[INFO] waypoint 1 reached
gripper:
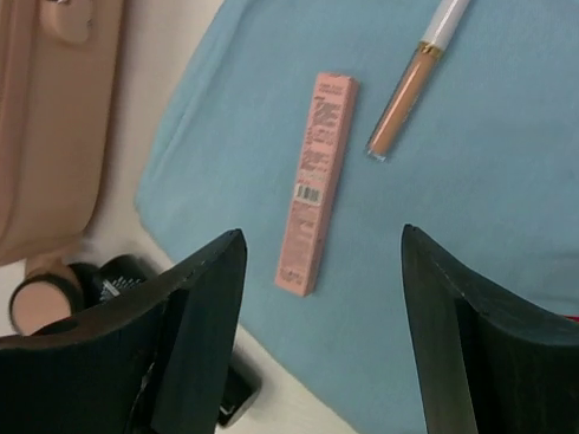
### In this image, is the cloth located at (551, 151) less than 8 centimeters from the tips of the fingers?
No

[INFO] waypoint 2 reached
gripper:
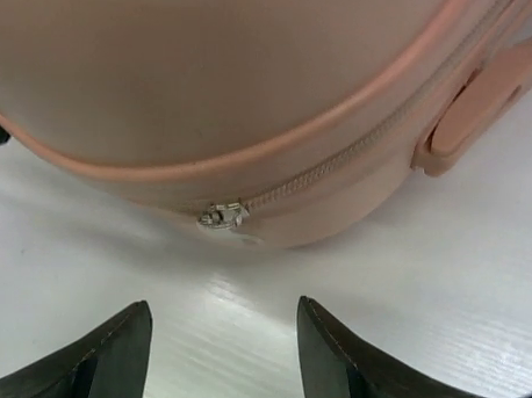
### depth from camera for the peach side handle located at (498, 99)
16.5 centimeters

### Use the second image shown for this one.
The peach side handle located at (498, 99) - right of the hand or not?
Yes

